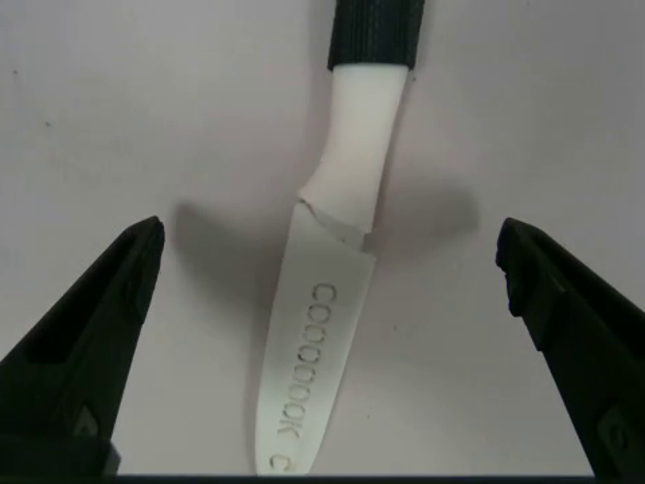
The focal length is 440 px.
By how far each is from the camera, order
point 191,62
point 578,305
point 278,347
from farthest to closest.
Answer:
point 278,347
point 191,62
point 578,305

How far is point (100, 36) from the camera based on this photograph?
0.118 m

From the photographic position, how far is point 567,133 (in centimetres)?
13.2

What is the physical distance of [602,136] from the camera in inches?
5.24

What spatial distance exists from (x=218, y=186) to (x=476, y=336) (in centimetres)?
9.9

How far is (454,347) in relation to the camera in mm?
153

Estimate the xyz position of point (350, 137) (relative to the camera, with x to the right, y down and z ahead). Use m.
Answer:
(0.007, -0.029, 0.122)

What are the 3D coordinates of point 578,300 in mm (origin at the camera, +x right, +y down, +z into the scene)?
(51, 12, 90)

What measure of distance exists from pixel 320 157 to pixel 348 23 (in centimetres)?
3.7

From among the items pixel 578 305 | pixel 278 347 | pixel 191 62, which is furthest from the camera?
pixel 278 347

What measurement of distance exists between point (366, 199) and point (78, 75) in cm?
8.9

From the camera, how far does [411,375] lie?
15.6 cm

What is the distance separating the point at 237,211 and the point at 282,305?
0.034 metres

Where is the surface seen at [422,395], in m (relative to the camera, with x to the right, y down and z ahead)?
(0.035, 0.055, 0.158)

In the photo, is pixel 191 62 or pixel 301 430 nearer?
pixel 191 62

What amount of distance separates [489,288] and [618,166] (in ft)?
0.172

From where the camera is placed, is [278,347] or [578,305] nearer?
[578,305]

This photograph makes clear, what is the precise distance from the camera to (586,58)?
12.6 cm

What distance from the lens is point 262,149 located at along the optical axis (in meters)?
0.130

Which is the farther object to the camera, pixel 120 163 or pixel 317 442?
pixel 317 442

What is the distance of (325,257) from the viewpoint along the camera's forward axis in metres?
0.138

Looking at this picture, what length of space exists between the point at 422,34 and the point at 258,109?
5.0 centimetres

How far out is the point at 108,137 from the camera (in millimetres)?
127
